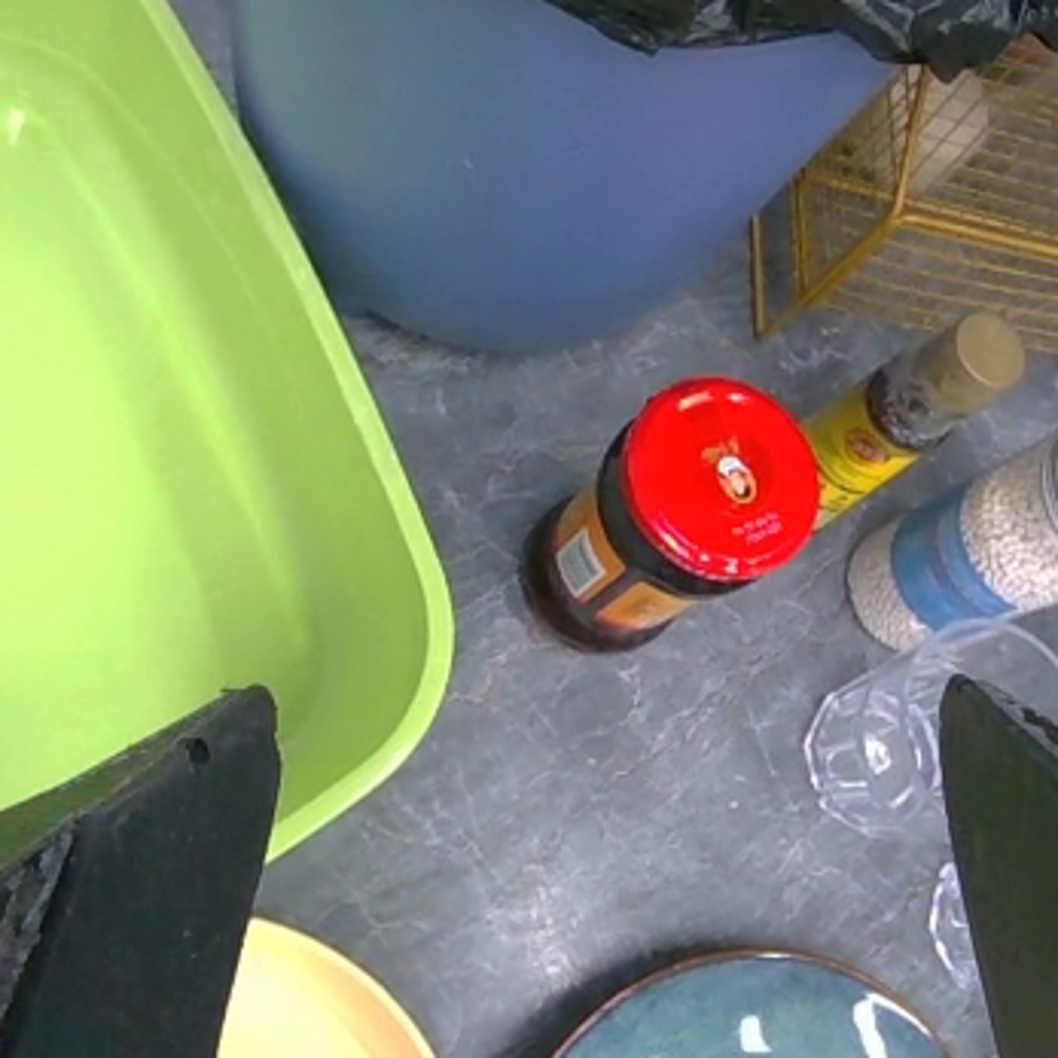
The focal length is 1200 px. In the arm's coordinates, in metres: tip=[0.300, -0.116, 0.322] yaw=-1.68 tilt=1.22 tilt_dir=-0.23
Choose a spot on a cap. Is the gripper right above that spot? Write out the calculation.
Cap: at (721, 480)
Going straight down, the gripper lands at: (337, 887)
Gap right in the image ~ 0.095 m
Gap up in the image ~ 0.116 m
Image right, in the arm's axes = (cos(yaw), sin(yaw)) = (cos(-1.68), sin(-1.68)) = (-0.109, -0.994)
Image up, in the arm's axes = (-sin(yaw), cos(yaw)) = (0.994, -0.109)
Move = gap right * image right + gap up * image up = 0.095 * (-0.109, -0.994) + 0.116 * (0.994, -0.109) = (0.105, -0.107) m
New position = tip + move = (0.300, -0.116) + (0.105, -0.107) = (0.405, -0.223) m
Distance to move = sqrt(0.105**2 + (-0.107)**2) = 0.150 m
Lined up (within 0.02 m)? 0.150 >= 0.02, so no
